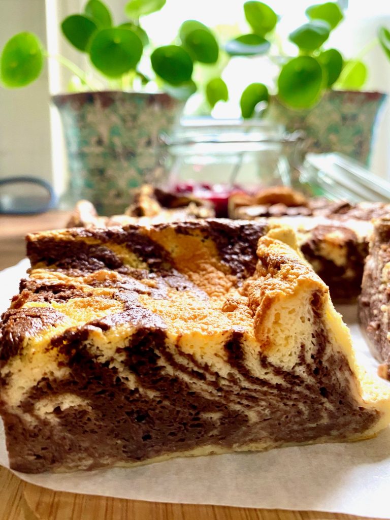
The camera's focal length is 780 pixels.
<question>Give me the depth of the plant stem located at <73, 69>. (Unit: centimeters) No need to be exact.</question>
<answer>71 centimeters</answer>
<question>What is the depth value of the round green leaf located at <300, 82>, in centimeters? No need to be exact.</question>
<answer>69 centimeters</answer>
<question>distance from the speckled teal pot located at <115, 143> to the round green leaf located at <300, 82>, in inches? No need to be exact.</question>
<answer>7 inches</answer>
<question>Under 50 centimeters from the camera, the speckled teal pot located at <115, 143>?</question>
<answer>no</answer>
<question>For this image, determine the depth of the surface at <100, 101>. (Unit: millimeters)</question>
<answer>679 millimeters</answer>
